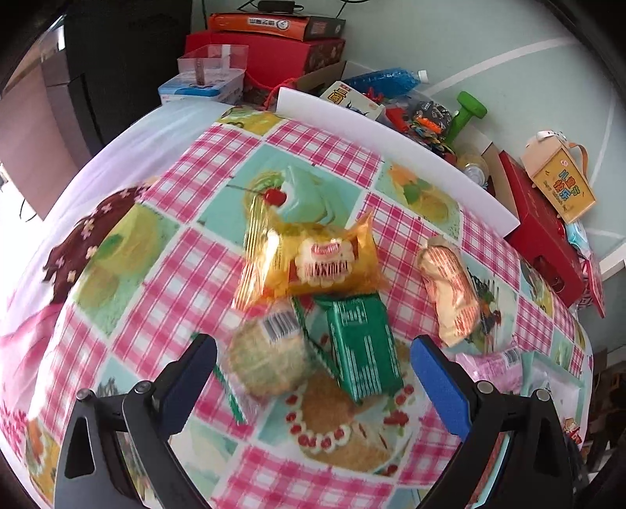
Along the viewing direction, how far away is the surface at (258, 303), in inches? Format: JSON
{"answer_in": 6.1}

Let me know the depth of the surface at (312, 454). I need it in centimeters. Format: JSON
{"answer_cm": 13.2}

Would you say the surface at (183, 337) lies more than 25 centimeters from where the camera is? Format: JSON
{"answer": false}

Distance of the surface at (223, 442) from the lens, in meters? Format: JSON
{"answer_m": 0.124}

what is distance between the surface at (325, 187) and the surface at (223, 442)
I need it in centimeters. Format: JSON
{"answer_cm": 23.0}

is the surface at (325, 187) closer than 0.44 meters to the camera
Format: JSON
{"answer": true}

